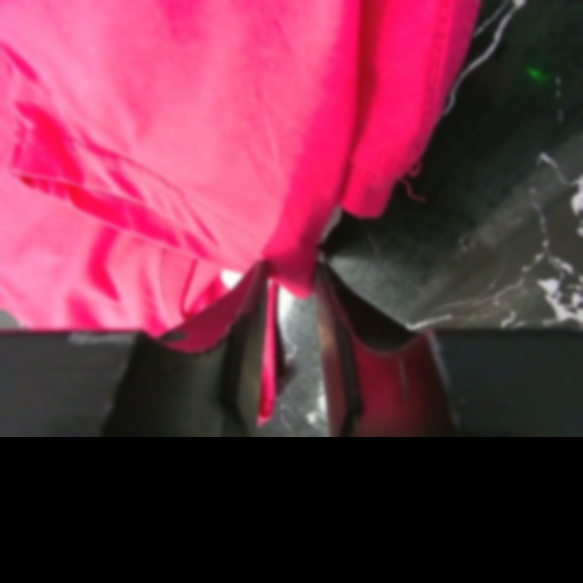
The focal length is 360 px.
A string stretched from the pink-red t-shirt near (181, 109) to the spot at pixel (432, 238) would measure 10.3 cm.
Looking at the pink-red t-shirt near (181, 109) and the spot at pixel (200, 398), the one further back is the pink-red t-shirt near (181, 109).
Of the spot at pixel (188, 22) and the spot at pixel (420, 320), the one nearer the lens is the spot at pixel (188, 22).
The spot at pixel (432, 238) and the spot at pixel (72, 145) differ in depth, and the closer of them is the spot at pixel (432, 238).
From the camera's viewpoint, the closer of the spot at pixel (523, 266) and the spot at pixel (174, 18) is the spot at pixel (174, 18).
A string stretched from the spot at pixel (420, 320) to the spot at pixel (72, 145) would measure 17.4 cm.
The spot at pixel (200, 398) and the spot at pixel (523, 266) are 12.3 cm apart.
